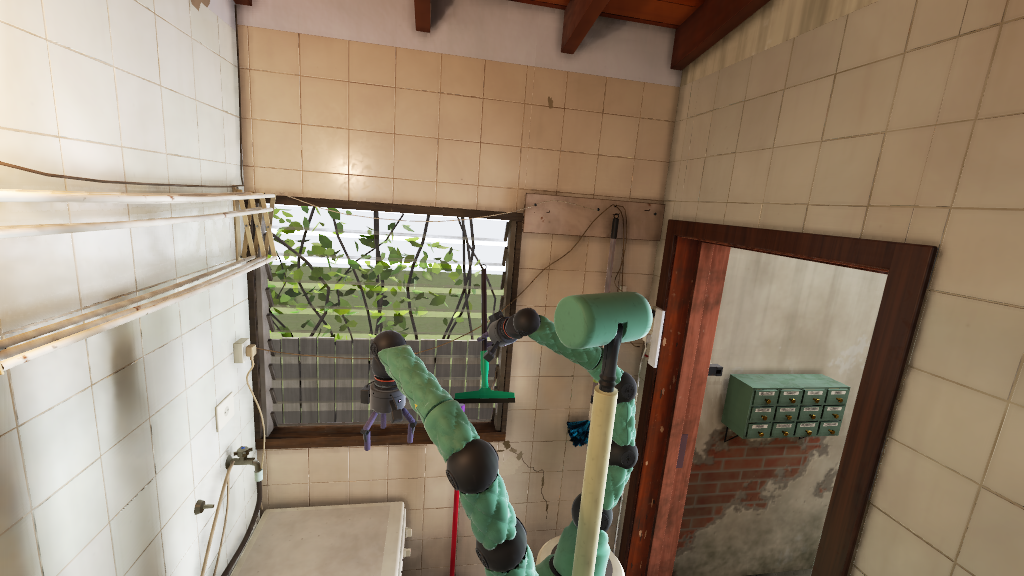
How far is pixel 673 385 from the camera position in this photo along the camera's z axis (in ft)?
5.679

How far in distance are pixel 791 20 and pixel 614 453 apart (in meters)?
1.262

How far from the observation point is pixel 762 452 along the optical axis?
2300 mm

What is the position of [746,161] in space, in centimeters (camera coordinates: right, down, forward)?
(69.6, -37.5, 125.9)

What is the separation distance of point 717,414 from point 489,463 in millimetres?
1811

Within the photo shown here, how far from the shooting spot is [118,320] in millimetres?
701

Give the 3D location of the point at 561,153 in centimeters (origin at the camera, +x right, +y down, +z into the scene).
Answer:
(18.5, -50.3, 158.8)

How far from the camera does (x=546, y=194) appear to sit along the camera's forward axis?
5.223ft

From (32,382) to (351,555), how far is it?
3.667 feet

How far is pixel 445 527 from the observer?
1.836 meters

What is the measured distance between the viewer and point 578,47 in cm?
152.1

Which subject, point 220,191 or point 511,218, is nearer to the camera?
point 220,191

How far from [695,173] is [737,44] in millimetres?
400

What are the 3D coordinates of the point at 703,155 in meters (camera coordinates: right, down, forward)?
(0.659, -0.456, 1.461)

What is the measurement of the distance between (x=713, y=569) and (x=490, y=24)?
2.948 metres

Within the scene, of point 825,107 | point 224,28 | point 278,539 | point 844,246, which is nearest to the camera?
point 844,246

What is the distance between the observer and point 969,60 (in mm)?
740

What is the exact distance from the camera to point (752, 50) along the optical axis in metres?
1.254

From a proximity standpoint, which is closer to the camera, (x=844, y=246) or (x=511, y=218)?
(x=844, y=246)

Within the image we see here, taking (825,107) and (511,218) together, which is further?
(511,218)

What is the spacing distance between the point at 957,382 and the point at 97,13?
5.530 feet

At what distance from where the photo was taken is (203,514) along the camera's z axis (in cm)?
123.8

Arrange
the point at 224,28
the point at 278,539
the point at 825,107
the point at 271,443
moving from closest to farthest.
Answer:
the point at 825,107, the point at 224,28, the point at 278,539, the point at 271,443
